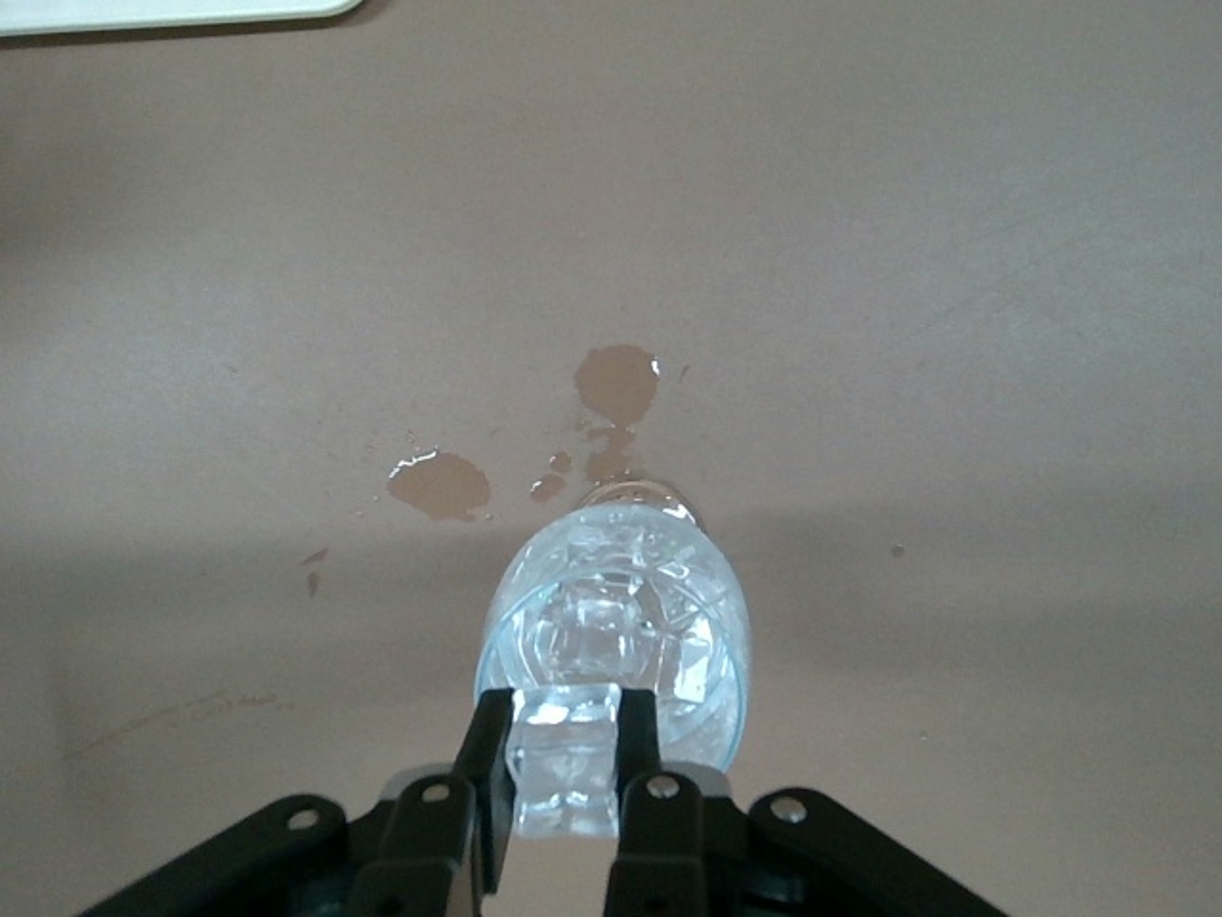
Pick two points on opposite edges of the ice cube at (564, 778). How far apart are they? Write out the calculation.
True size ≈ 2.7 cm
Opposite edges: (564, 686), (564, 833)
Size in pixels = 833 - 686 = 147 px
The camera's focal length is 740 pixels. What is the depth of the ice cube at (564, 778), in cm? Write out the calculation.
Depth = focal length * true size / size in pixels = 740 * 2.7 / 147 = 13.6 cm
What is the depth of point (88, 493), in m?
0.381
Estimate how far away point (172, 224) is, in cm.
36.9
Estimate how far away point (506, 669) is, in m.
0.184
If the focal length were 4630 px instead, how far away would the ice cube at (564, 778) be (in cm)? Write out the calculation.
Depth = focal length * true size / size in pixels = 4630 * 2.7 / 147 = 85.0 cm
